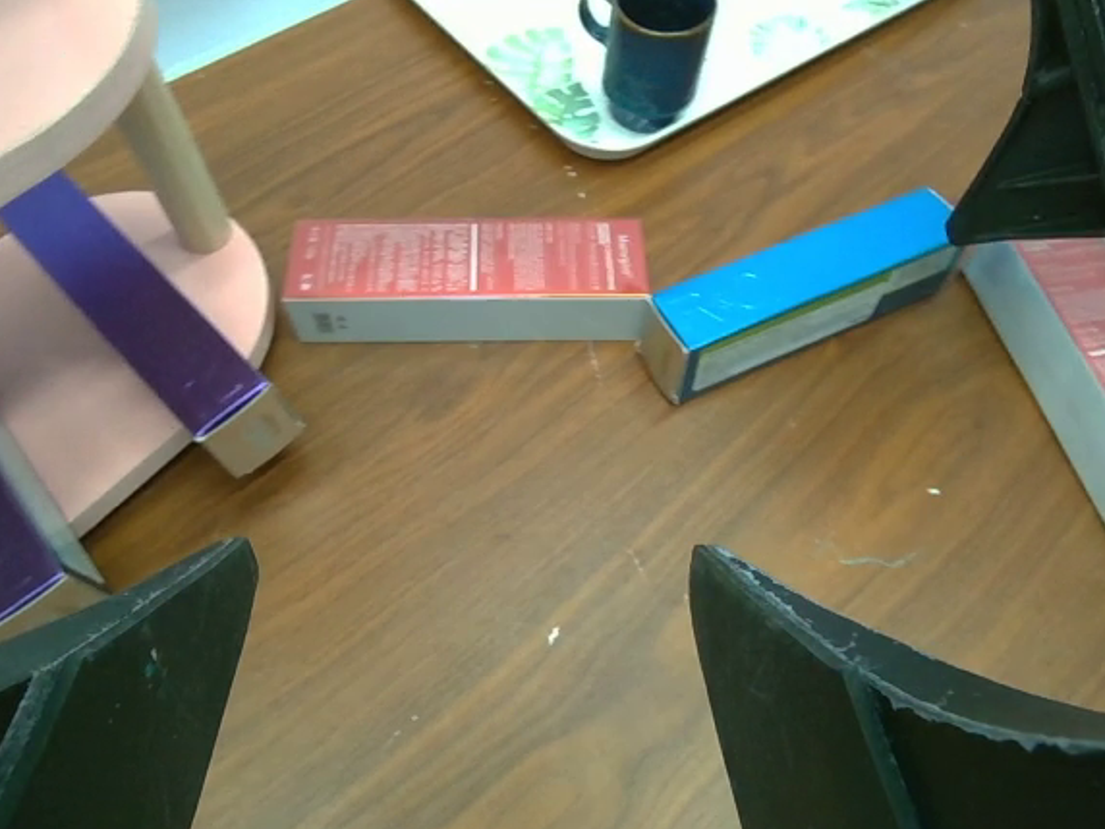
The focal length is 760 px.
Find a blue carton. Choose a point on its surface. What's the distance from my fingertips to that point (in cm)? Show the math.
Where the fingertips would meet: at (469, 559), depth ~ 14.8 cm
Blue carton: at (806, 294), depth ~ 38.8 cm
Forward = object depth - fingertip depth = 38.8 - 14.8 = 24.0 cm
Right of the fingertips ~ 16.1 cm
Down from the fingertips ~ -9.7 cm
Straight-line distance = sqrt(forward**2 + right**2 + down**2) = sqrt(24.0**2 + 16.1**2 + (-9.7)**2) = 30.5 cm
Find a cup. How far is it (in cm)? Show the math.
Position in the image: (657, 47)
Opposite edges: (604, 64), (710, 31)
Span in pixels = sqrt((710 - 604)**2 + (64 - 31)**2) = 111 px
Actual span ~ 6.6 cm
Distance = focal length * actual span / span in pixels = 760 * 6.6 / 111 = 45.2 cm
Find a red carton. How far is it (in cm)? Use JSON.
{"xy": [464, 281], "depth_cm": 40.2}
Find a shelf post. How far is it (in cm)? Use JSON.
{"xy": [180, 159], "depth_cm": 37.3}
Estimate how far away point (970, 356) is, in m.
0.428
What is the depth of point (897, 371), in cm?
42.4
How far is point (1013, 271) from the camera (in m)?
0.414
